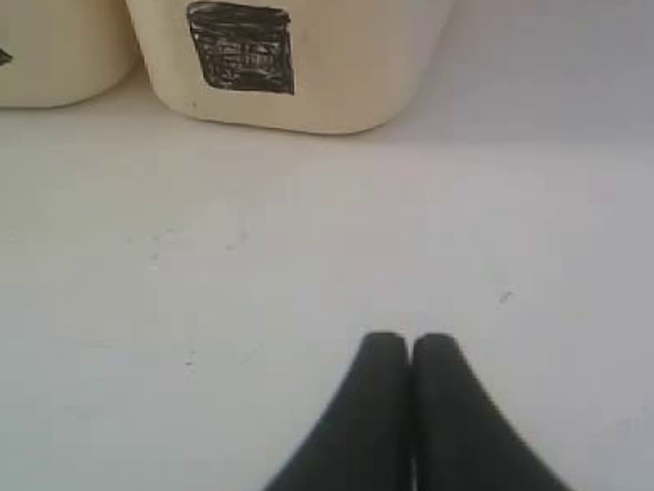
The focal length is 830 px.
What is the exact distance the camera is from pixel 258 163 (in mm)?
439

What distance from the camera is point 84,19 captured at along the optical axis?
1.583 feet

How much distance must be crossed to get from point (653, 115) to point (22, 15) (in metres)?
0.354

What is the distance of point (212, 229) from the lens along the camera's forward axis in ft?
1.324

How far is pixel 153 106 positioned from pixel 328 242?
0.546 ft

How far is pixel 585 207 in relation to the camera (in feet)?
1.280

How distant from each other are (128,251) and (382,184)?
12.6 centimetres

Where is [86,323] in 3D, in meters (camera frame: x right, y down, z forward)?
(-0.101, 0.032, 0.366)

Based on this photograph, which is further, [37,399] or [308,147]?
[308,147]

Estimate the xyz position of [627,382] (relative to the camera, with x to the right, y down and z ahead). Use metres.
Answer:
(0.115, 0.052, 0.316)

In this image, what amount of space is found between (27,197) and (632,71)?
345mm

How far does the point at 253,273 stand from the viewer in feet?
1.244

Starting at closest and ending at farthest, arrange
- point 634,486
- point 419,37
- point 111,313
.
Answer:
point 634,486 → point 111,313 → point 419,37

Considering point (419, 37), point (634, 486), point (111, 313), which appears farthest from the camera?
point (419, 37)

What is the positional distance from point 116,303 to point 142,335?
0.080 feet

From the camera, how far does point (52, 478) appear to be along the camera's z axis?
31.2cm

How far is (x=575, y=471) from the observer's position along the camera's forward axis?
0.292 metres

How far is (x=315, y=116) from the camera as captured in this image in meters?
0.440

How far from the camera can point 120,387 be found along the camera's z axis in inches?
13.35

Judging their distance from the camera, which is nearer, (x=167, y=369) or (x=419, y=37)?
(x=167, y=369)

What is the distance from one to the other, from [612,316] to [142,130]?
0.277m

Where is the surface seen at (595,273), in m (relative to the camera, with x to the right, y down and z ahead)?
(0.118, 0.012, 0.359)
